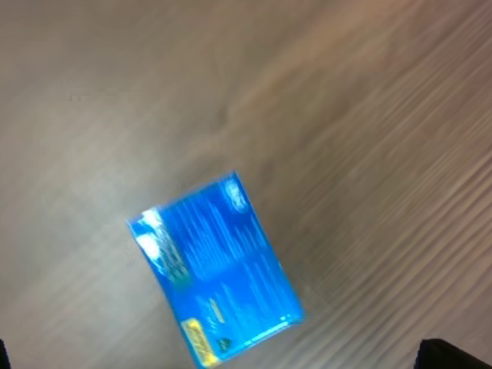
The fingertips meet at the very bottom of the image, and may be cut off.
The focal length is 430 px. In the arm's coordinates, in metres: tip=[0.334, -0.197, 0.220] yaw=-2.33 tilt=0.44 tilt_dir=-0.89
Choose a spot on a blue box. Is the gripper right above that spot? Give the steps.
Blue box: pixel (201, 239)
Spot straight below the gripper: (188, 261)
Error right in the picture ≈ 0.008 m
Error up in the picture ≈ 0.015 m
Picture right, in the arm's axes = (cos(yaw), sin(yaw)) = (cos(-2.33), sin(-2.33)) = (-0.688, -0.725)
Picture up, in the arm's axes = (-sin(yaw), cos(yaw)) = (0.725, -0.688)
Move = error right × picture right + error up × picture up = 0.008 × (-0.688, -0.725) + 0.015 × (0.725, -0.688) = (0.005, -0.016) m
Target = tip + move = (0.334, -0.197) + (0.005, -0.016) = (0.339, -0.213) m
Length of the move = √(0.005² + (-0.016)²) = 0.017 m
Lined up (within 0.02 m)? 0.017 < 0.02, so yes
